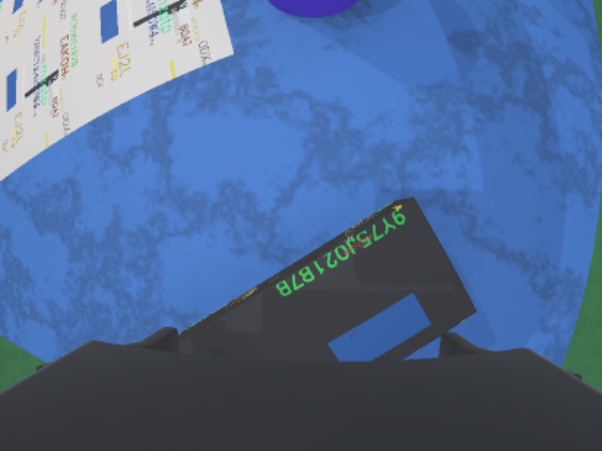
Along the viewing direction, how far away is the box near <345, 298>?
Roughly 13.4 centimetres

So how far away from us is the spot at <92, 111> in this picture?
Roughly 19.2 centimetres

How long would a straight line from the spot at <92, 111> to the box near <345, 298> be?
Roughly 20.0 centimetres

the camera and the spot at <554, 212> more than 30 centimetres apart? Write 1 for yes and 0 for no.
0

